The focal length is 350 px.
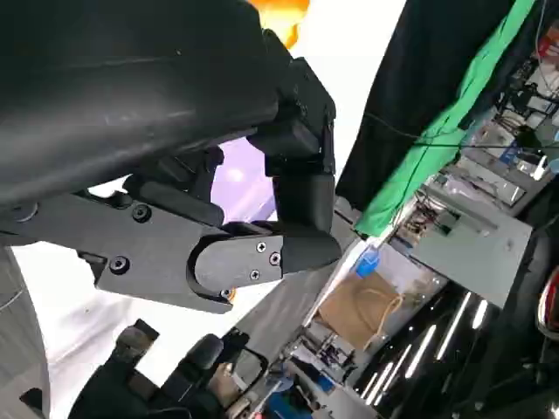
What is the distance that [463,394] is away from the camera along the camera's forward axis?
12.277ft

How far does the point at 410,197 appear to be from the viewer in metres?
1.069

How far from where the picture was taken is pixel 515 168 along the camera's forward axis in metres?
5.746

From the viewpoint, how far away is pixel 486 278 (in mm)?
1219

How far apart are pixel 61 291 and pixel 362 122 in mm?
754

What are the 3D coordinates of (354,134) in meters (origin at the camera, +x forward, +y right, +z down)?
(0.630, 0.128, -0.140)

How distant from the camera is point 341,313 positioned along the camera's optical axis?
1408mm

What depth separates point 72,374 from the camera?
338 mm

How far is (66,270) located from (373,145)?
2.489 ft

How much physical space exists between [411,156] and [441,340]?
4480mm

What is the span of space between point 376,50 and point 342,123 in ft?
0.382

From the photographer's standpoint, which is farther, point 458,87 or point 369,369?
point 369,369

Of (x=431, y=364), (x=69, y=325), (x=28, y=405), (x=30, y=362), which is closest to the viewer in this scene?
(x=69, y=325)

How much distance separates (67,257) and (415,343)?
5414 mm

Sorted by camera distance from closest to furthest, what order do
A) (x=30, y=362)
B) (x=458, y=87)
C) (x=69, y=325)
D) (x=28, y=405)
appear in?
1. (x=69, y=325)
2. (x=28, y=405)
3. (x=458, y=87)
4. (x=30, y=362)

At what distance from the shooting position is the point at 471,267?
4.110 ft

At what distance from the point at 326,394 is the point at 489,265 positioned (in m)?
4.063

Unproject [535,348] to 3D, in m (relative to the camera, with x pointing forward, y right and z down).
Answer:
(3.546, 2.626, 1.445)

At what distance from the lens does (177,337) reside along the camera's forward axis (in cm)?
53.9

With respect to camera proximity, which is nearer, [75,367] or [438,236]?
[75,367]

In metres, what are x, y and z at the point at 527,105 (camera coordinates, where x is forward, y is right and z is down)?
(1.010, 0.725, -0.316)

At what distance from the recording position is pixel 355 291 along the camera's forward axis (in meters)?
1.432
